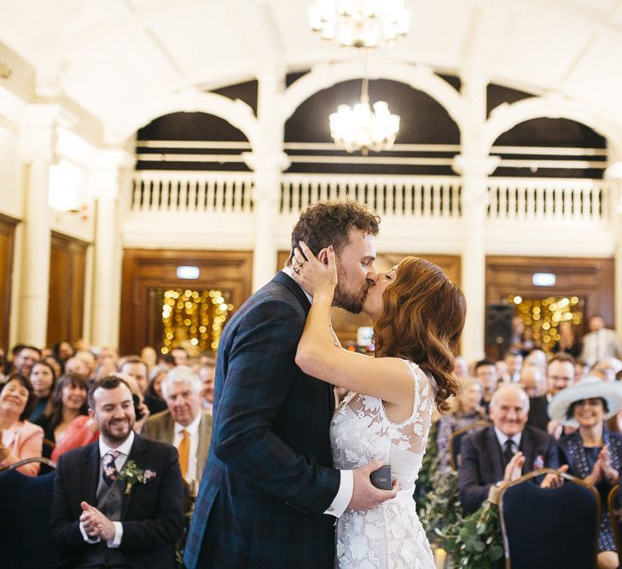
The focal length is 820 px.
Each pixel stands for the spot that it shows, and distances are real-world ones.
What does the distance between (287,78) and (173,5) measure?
3407 millimetres

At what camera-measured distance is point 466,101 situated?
1234cm

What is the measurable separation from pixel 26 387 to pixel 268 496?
3105 millimetres

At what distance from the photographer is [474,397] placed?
5.94m

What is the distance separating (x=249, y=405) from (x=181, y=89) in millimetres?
11326

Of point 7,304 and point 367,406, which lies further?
point 7,304

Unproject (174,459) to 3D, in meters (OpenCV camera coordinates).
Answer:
(-0.57, 0.73, 3.43)

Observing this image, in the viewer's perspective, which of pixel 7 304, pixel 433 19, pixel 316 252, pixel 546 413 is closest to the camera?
pixel 316 252

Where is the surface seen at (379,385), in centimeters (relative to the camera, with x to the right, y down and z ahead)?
(17, 25, 206)

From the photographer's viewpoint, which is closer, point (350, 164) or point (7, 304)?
point (7, 304)

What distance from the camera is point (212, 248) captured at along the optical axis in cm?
1271

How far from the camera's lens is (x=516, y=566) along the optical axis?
350 cm

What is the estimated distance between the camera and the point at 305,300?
211 cm

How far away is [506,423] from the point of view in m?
4.54

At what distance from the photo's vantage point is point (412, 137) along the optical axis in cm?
1334

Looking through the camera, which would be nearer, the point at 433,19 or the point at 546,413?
the point at 546,413

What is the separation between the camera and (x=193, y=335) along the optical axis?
13.6 meters

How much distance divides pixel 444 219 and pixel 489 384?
218 inches

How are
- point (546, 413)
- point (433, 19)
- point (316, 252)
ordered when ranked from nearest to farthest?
point (316, 252) < point (546, 413) < point (433, 19)

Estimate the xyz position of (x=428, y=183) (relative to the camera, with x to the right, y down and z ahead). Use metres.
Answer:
(1.80, -1.54, 12.55)

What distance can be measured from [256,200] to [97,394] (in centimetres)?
891

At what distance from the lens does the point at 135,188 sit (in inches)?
508

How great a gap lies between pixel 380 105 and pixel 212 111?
335 centimetres
